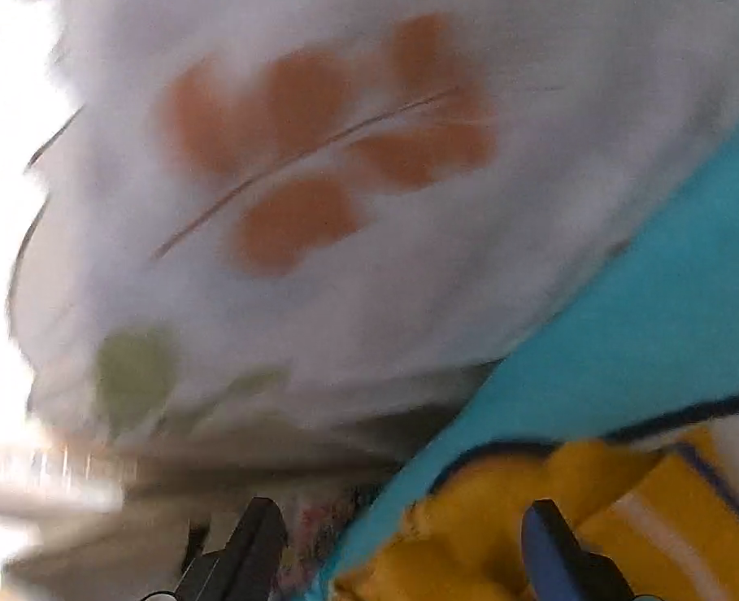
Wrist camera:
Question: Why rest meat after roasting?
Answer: Resting lets the juices redistribute, so the meat stays moister when it is cut.

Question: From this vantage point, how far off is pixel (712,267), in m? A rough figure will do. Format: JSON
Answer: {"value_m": 0.13}

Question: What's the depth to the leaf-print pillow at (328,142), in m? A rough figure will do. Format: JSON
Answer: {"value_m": 0.11}

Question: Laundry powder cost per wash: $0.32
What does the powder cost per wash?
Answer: The laundry powder costs $0.32 per wash.

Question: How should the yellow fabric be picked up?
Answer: Pinch a raised fold gently and lift slowly so it doesn't snag.

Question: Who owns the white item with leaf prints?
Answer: The photo can't show who owns it.

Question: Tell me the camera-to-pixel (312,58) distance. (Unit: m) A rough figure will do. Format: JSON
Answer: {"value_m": 0.10}

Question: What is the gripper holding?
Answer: Nothing clearly visible

